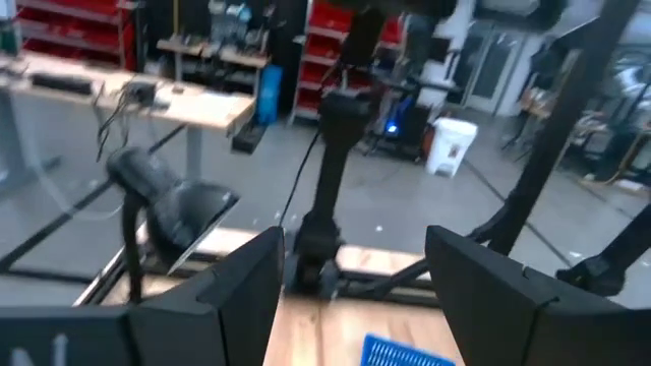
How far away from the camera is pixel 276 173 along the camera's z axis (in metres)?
3.09

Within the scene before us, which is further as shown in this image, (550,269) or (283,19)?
(283,19)

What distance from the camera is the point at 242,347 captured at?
6.9 centimetres

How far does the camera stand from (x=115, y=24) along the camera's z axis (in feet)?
12.25

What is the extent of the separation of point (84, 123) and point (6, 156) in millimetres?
1221

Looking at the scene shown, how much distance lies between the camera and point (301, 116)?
4.31 meters

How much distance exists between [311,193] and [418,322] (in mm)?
2278

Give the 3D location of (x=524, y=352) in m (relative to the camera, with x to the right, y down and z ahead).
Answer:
(0.038, 0.032, 0.063)

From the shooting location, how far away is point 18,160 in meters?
2.17

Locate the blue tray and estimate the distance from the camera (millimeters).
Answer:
[408, 350], 539 millimeters

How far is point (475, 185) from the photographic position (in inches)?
150.42

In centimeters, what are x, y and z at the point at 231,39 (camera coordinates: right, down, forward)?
(-118.8, -180.4, 402.1)

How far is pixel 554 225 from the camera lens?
3197 millimetres

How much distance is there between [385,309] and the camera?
2.248 feet

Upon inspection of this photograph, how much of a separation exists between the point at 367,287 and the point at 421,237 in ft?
6.55

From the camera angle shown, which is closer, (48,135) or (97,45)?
(48,135)

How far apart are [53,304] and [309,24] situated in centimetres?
354.5

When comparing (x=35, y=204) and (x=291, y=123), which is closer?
(x=35, y=204)
